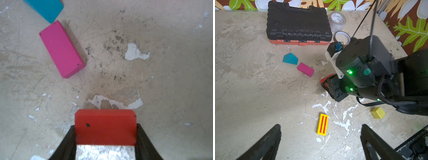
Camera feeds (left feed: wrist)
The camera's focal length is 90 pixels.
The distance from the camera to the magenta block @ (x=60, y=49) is 10.2 centimetres.
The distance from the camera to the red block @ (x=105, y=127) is 8.5 centimetres.
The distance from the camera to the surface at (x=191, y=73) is 11.3 centimetres.
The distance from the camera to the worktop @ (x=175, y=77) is 11.3 centimetres.
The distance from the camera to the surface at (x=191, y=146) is 11.0 centimetres.
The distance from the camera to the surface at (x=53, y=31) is 10.3 centimetres.
